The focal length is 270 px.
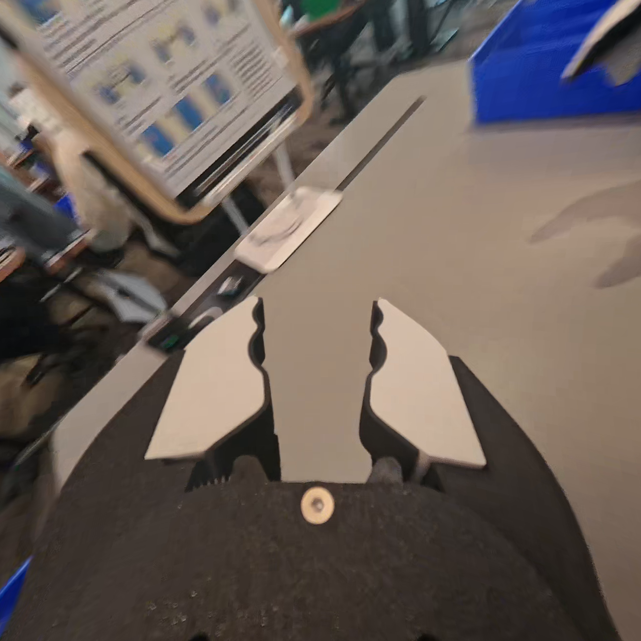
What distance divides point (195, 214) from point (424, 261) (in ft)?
1.16

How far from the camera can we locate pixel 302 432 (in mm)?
326

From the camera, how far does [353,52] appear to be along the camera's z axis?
11.539ft

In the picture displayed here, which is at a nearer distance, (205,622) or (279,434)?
(205,622)

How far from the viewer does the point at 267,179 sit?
2.55m

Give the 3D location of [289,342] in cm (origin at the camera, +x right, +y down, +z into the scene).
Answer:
(-4.6, 3.4, 40.7)

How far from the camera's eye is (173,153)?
1.218 feet

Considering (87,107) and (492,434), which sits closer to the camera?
(492,434)

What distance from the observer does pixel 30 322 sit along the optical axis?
5.650 feet

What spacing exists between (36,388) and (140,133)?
9.713 ft

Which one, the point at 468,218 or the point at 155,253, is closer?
the point at 468,218

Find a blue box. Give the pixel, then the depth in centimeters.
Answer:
(541, 69), 38.8 centimeters

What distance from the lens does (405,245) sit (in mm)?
416

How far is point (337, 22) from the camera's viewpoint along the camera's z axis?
192.9 centimetres

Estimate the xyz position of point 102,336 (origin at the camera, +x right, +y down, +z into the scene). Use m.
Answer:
(-1.781, 0.132, 2.196)

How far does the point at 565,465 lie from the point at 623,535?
0.05 meters

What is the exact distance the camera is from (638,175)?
1.067 ft

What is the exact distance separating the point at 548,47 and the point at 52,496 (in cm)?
254.2
